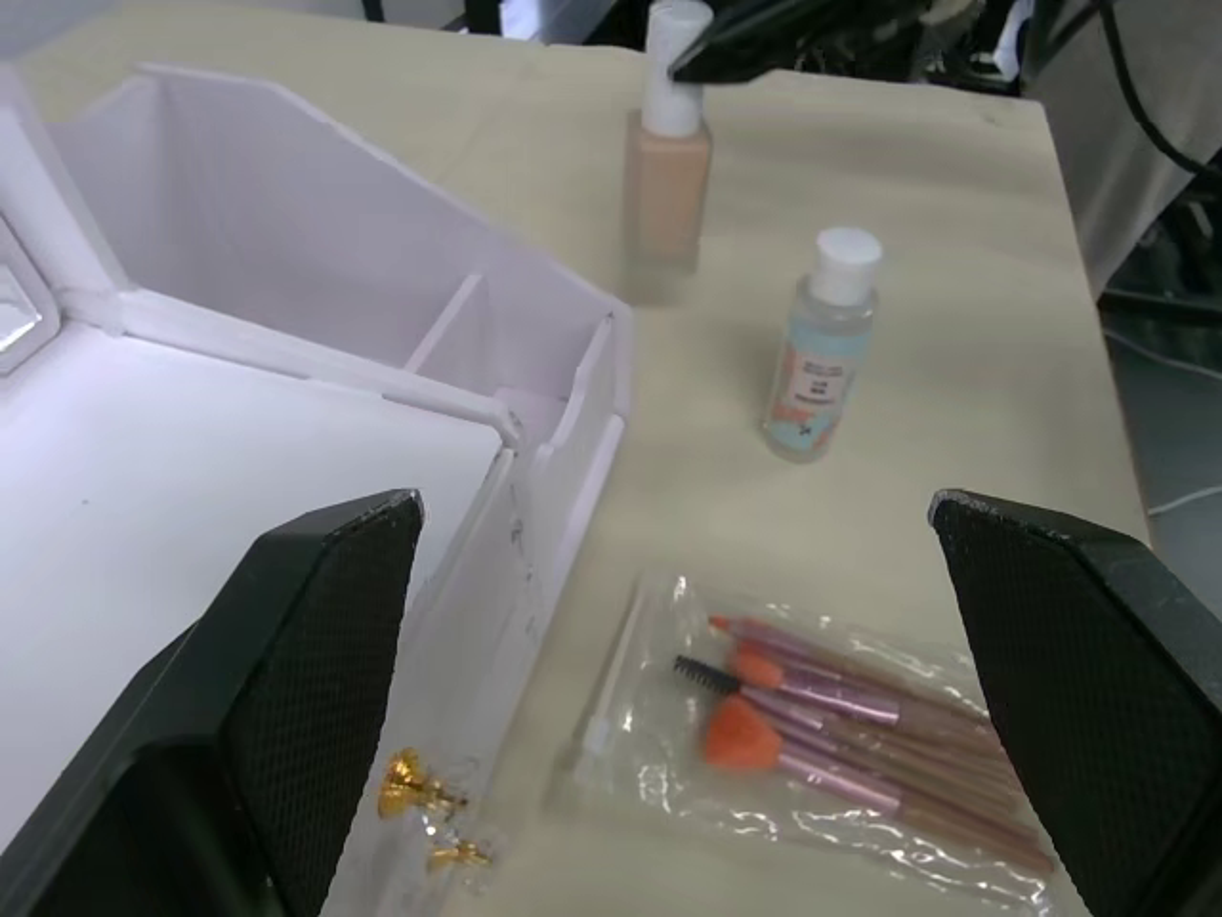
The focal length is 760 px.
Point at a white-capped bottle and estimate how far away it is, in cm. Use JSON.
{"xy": [829, 325], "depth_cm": 28.2}
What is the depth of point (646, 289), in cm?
41.8
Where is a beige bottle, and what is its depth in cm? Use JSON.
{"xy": [669, 153], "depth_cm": 32.1}
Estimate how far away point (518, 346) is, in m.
0.308
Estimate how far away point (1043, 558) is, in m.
0.076
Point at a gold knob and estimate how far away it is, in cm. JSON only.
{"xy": [409, 788], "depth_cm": 15.5}
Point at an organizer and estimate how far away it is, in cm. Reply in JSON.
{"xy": [260, 329], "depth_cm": 18.9}
